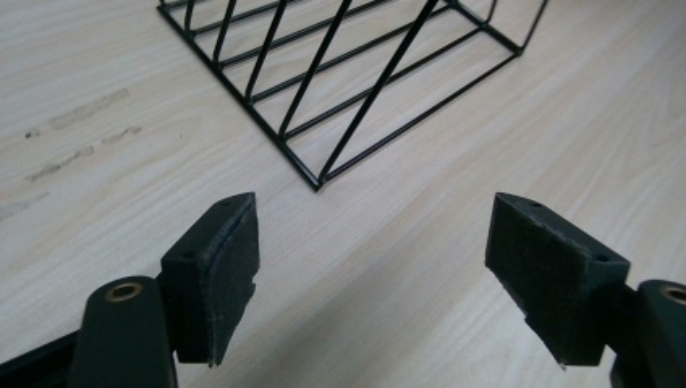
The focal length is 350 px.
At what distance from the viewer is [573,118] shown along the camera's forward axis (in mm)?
232

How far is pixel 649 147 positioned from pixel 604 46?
101 millimetres

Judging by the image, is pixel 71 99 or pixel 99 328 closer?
pixel 99 328

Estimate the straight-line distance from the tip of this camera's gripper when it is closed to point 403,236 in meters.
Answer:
0.064

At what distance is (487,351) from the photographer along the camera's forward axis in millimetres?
153

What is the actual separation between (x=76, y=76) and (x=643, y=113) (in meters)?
0.360

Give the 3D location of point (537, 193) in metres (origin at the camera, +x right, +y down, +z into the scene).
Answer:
(0.110, -0.001, 0.198)

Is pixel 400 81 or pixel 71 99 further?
pixel 400 81

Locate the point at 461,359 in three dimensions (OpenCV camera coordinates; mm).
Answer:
(51, 71, 149)

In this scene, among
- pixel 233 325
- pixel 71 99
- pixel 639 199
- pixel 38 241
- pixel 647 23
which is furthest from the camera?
pixel 647 23

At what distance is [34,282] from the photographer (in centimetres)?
13.9

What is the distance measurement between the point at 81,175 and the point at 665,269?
29.9 cm

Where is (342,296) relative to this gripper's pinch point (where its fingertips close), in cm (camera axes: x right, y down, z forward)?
(-1.0, 3.8, 4.1)

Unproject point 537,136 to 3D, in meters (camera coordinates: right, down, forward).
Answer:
(0.122, -0.036, 0.220)

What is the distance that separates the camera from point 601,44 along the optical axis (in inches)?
10.99

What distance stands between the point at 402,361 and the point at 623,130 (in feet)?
0.715

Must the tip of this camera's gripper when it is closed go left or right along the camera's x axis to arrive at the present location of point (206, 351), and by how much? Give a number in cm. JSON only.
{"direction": "left", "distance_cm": 3.7}

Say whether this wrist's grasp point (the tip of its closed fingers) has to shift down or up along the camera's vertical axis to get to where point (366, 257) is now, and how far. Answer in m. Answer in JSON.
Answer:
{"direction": "down", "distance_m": 0.022}

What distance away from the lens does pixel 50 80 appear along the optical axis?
186 millimetres

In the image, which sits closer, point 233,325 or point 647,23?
point 233,325

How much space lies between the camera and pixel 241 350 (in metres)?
0.139

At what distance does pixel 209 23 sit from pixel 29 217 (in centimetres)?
15.1

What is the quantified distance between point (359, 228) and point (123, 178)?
0.375 feet

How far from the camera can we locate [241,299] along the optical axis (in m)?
0.084

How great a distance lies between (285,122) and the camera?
0.177m

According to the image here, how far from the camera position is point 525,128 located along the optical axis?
221mm

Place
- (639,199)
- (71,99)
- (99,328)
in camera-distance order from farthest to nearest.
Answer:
(639,199), (71,99), (99,328)
